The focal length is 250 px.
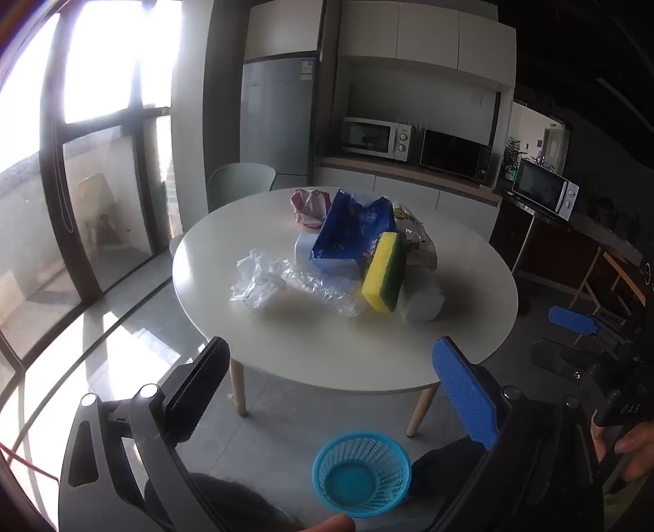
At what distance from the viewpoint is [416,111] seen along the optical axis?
152.0cm

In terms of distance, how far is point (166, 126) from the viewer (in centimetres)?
136.7

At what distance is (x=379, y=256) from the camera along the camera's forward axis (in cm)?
30.4

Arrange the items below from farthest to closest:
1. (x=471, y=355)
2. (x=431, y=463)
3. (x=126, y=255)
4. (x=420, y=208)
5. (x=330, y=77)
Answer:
(x=126, y=255), (x=330, y=77), (x=420, y=208), (x=431, y=463), (x=471, y=355)

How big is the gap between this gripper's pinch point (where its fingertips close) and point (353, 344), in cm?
17.7

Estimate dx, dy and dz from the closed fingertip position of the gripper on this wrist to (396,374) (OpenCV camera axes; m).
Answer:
(0.074, 0.083, 0.131)

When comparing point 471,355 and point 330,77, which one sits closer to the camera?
point 471,355

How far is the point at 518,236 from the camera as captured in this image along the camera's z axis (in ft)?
5.402

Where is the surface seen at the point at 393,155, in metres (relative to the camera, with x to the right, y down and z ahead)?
(0.393, -0.723, 1.439)

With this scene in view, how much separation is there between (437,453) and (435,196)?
1.285 meters

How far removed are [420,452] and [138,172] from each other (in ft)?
7.580

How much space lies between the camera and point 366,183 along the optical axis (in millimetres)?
1454

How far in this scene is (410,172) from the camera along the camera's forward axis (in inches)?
52.32

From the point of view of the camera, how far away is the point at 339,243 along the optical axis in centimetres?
35.0

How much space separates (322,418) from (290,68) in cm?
179.3

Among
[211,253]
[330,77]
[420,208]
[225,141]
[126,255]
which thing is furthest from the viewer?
[126,255]

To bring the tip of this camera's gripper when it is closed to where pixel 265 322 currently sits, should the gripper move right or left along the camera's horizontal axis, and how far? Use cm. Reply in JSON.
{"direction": "left", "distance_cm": 8.5}

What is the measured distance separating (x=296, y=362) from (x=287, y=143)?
1.432 metres

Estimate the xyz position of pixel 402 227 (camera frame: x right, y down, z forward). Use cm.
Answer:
(11.7, -7.0, 39.9)

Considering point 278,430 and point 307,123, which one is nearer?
point 278,430

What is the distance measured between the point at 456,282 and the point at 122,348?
1.511 metres

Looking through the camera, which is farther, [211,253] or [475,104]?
[475,104]

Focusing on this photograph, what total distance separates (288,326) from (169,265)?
68.53 inches

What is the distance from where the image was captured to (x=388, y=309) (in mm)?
308

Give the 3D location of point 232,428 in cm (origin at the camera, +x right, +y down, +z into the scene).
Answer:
(-37.8, 60.8, 77.6)

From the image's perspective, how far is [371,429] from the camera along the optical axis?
833 millimetres

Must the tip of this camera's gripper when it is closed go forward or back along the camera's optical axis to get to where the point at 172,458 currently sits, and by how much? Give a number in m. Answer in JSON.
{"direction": "back", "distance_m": 0.089}
